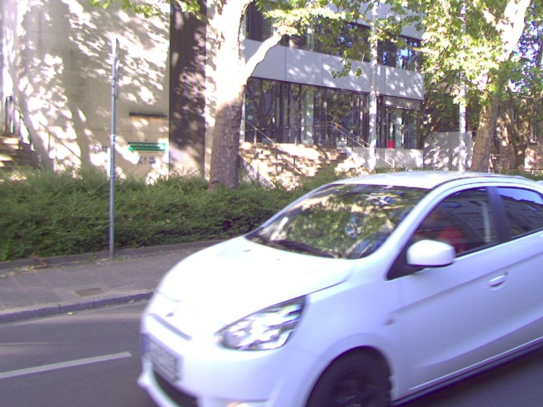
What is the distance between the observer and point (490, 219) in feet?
12.9

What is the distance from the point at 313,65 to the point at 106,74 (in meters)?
13.5

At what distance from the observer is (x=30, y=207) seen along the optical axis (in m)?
8.26

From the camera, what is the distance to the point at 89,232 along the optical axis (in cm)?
810

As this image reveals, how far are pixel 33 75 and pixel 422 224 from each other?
14.1 m

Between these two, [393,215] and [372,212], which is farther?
[393,215]

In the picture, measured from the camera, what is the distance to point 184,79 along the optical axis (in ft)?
57.4

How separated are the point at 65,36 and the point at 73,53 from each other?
502mm

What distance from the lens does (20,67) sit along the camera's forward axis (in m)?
15.6

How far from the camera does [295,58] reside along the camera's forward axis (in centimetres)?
2610

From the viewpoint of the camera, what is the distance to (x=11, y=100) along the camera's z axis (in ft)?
50.3

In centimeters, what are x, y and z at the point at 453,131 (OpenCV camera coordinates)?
(1471, -561, 4095)

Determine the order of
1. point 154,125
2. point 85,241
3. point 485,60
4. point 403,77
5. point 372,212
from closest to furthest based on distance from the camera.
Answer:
1. point 372,212
2. point 85,241
3. point 485,60
4. point 154,125
5. point 403,77

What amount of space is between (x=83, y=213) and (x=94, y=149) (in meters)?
8.15

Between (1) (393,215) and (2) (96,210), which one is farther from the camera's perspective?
(2) (96,210)

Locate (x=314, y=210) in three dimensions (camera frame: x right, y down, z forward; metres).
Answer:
(0.36, 0.05, 4.30)

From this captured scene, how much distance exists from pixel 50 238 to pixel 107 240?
0.79m

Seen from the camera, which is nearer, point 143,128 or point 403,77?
point 143,128

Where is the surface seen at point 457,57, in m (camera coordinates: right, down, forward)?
(4.89, -3.68, 13.12)

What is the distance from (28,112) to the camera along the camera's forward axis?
1554 cm

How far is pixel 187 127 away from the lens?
58.0ft

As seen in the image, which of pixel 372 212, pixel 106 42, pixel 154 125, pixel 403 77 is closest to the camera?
pixel 372 212

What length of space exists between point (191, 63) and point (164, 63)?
947 millimetres
